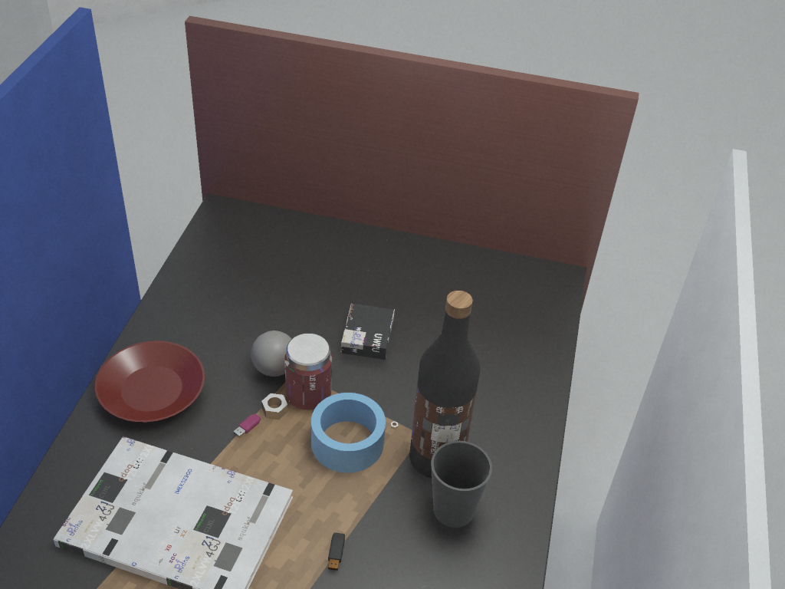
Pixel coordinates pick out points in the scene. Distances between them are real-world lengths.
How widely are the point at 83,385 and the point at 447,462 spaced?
848mm

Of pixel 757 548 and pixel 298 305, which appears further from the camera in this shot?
pixel 298 305

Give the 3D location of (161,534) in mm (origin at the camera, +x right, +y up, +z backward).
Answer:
(-287, -298, -1201)

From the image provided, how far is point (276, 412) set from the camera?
4.429 ft

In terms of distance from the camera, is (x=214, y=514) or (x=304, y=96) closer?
(x=214, y=514)

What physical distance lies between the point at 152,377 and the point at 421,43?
8.192 ft

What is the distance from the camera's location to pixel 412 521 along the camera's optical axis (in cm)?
125.4

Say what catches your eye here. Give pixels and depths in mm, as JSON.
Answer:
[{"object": "cup", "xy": [459, 473], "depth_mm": 1261}, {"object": "USB stick", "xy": [336, 551], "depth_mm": 1205}]

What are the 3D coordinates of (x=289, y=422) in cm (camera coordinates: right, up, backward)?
(-14.5, -18.0, -135.9)

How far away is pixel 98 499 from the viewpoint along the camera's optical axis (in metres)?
1.232

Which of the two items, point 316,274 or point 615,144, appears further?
point 316,274

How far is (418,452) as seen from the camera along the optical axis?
128.5 centimetres

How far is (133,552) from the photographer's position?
118.0 centimetres

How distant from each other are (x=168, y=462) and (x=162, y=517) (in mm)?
84

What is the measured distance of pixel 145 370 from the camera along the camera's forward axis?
4.623 ft

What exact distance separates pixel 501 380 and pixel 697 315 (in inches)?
12.23

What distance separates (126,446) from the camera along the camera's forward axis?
4.244 ft

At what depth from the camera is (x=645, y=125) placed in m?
3.296
